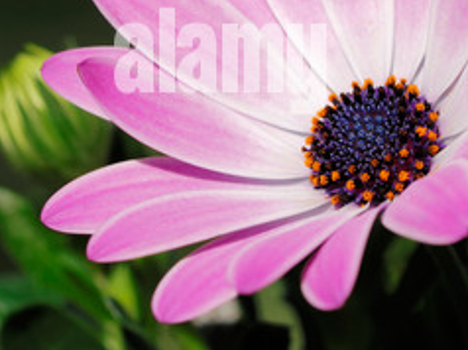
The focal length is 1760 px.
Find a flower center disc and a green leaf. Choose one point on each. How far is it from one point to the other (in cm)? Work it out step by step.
Flower center disc: at (372, 142), depth ≈ 18.7 cm
Green leaf: at (38, 248), depth ≈ 19.0 cm
Gap across the image ≈ 3.8 cm
Depth gap = 19.0 − 18.7 = 0.3 cm
Distance = √(gap across the image² + depth gap²) = √(3.8² + 0.3²) = 3.8 cm
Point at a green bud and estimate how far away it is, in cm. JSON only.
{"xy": [42, 122], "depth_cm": 18.9}
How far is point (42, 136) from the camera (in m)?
0.189
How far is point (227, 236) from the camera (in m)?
0.162
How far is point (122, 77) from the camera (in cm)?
16.9
